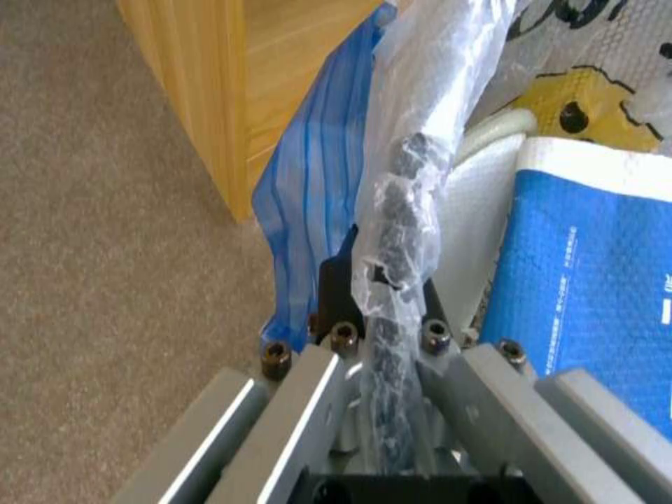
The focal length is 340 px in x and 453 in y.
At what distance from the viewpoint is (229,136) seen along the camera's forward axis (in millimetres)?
369

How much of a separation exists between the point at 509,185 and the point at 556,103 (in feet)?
0.118

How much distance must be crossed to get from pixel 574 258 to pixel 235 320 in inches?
13.87

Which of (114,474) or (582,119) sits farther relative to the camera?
(114,474)

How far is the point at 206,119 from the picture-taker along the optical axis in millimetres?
410

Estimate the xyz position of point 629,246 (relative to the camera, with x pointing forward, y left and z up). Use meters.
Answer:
(0.149, -0.129, 0.002)

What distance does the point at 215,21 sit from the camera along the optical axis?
29.6cm

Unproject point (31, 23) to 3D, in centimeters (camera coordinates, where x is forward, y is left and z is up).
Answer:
(52.1, 46.6, 26.2)

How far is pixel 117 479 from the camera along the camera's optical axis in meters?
0.330

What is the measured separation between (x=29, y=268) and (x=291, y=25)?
1.324 ft

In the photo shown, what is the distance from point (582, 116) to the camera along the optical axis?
6.30 inches

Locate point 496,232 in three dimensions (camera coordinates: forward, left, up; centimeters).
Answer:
(16.9, -8.0, 0.7)

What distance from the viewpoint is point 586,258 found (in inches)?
5.89

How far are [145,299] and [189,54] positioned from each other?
0.216 meters

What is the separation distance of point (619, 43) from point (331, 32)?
420 millimetres

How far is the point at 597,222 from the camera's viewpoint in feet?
0.501

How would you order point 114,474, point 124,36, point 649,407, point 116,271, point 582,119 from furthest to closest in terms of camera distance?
point 124,36, point 116,271, point 114,474, point 582,119, point 649,407

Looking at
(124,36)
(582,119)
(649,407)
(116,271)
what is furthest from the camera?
(124,36)

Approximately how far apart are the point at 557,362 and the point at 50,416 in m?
0.434

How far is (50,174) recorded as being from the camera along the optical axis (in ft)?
1.425

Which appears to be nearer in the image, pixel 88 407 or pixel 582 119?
pixel 582 119

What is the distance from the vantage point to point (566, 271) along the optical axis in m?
0.148

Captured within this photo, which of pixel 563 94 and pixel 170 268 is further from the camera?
pixel 170 268
